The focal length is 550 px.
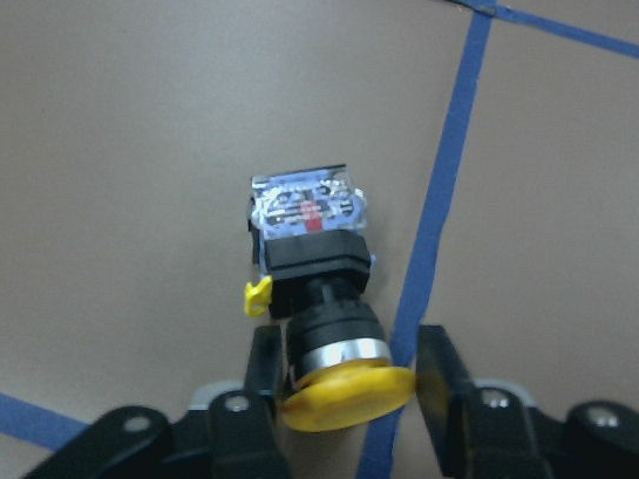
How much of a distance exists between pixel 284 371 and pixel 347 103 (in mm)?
125

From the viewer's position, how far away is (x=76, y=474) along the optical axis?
92 mm

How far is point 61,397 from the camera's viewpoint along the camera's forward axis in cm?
16.7

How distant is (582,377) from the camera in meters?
0.186

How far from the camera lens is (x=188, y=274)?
19.0cm

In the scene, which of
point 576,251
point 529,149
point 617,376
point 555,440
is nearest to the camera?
point 555,440

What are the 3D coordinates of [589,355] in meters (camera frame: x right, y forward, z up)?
(0.092, 0.190, -0.040)

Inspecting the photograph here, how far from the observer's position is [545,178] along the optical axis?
225 mm

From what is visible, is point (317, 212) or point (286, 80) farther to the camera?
point (286, 80)

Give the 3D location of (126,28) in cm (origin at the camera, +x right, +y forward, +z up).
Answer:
(-8.7, 24.5, 9.6)

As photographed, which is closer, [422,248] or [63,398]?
[63,398]

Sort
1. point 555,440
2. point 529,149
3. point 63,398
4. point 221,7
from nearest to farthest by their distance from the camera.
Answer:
1. point 555,440
2. point 63,398
3. point 529,149
4. point 221,7

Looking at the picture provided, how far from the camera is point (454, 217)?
0.695 feet

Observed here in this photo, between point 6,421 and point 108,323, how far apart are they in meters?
0.040

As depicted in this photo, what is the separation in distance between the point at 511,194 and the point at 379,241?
6.0 cm

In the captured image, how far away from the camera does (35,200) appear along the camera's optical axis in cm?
19.9

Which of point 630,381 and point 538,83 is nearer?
point 630,381

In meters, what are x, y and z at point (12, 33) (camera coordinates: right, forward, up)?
(-0.135, 0.237, 0.091)

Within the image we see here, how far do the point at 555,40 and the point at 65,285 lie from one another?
24.5cm

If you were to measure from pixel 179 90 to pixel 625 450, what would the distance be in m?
0.201

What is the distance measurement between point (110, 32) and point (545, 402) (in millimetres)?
231

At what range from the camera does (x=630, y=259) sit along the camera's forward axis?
0.210 metres

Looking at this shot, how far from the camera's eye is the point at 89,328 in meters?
0.178
